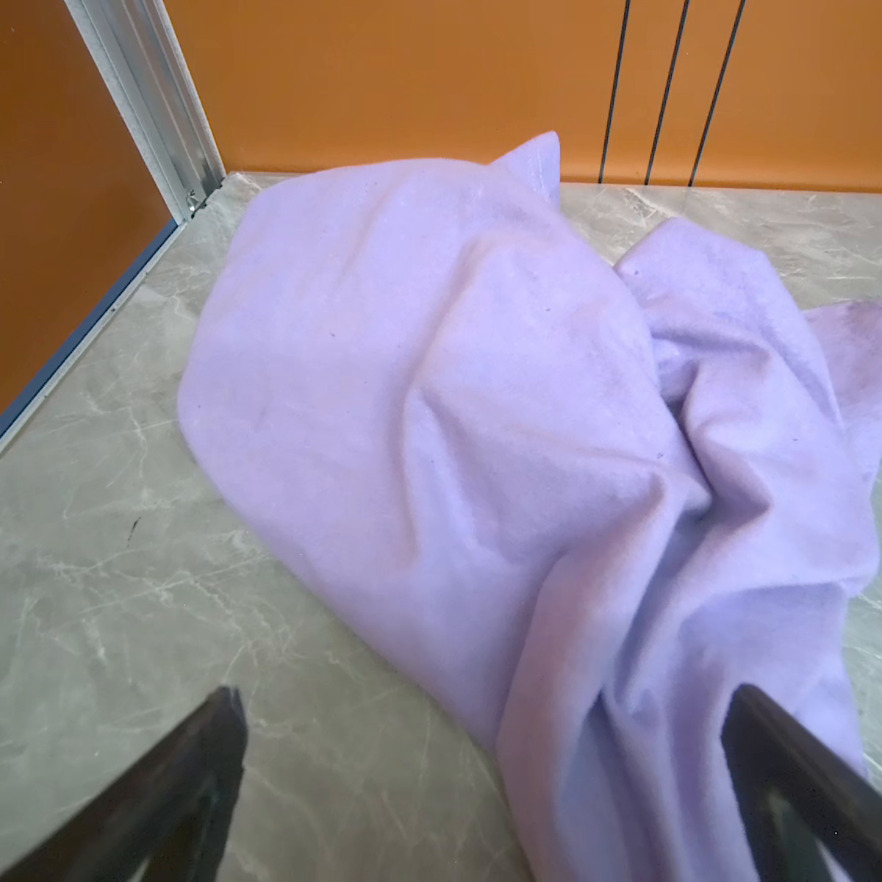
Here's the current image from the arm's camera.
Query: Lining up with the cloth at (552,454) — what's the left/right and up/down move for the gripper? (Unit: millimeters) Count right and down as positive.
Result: (+22, -12)
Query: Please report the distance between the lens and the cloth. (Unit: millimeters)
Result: 157
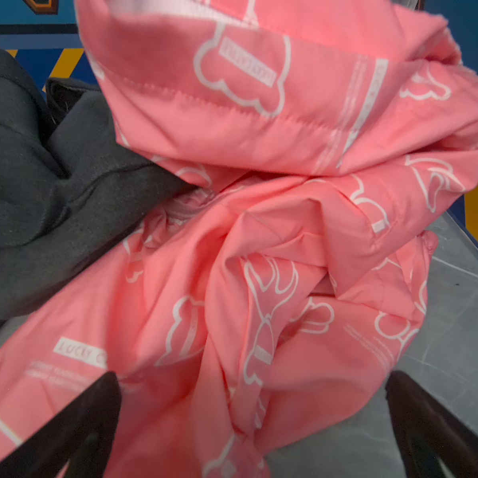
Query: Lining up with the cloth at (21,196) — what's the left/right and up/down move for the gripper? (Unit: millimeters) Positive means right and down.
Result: (-135, -34)
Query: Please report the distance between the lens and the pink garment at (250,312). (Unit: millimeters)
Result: 114
